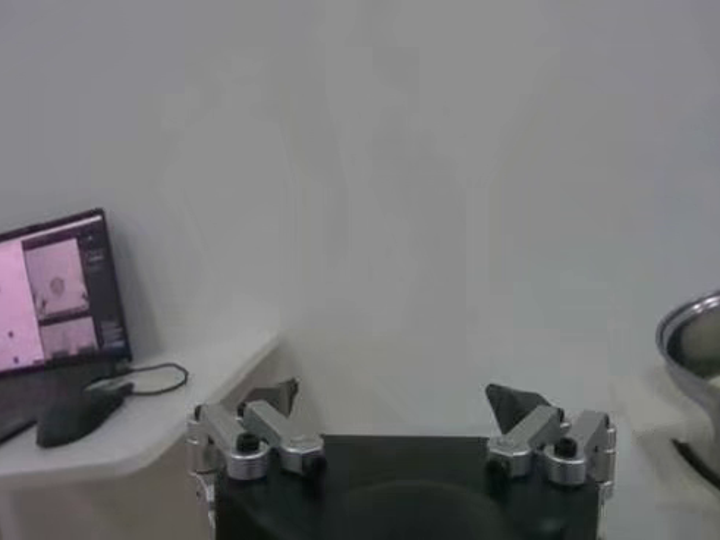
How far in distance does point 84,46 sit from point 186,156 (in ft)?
0.816

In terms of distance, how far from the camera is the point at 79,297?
0.808 m

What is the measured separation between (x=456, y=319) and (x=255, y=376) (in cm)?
34.0

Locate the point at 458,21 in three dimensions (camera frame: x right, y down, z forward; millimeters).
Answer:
(133, -336, 654)

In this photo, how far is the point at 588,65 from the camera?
623mm

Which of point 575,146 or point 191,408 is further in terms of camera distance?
point 575,146

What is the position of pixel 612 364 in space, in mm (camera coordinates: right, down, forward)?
(356, 134, 668)

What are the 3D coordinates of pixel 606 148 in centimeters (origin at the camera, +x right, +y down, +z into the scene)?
(32.7, -16.0, 63.2)

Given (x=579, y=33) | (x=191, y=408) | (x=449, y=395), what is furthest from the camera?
(x=449, y=395)

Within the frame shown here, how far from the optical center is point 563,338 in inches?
26.70

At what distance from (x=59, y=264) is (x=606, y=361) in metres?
0.875

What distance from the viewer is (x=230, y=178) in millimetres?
763

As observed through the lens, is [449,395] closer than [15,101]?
Yes

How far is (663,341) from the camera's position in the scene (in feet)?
1.244

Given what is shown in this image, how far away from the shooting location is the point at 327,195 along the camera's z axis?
0.730 metres

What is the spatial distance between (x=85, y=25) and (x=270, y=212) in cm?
42.7

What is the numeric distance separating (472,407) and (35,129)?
2.801ft

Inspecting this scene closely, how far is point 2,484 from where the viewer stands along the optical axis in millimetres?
475

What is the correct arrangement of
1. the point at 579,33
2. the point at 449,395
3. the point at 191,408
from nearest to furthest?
1. the point at 191,408
2. the point at 579,33
3. the point at 449,395

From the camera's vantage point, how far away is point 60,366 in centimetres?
82.1

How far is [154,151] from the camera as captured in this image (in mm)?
787

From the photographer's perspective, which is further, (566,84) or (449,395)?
(449,395)

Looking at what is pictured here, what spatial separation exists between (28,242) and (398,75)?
0.675m
